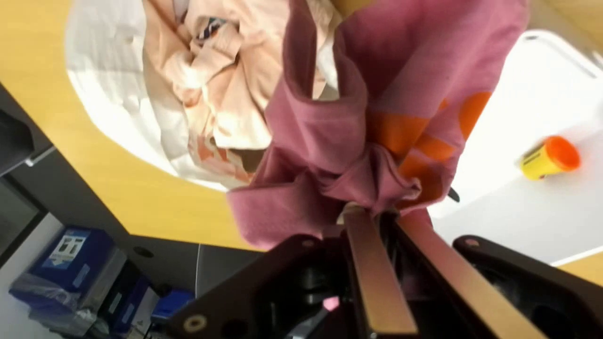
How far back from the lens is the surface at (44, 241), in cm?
About 367.5 cm.
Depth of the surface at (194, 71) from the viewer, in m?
Maybe 0.384 m.
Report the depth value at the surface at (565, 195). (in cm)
That's 47.3 cm.
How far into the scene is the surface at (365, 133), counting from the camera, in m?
Roughly 0.136 m.
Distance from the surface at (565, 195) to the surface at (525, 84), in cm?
About 16.4 cm, straight-line.
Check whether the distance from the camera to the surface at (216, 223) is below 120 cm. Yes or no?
Yes
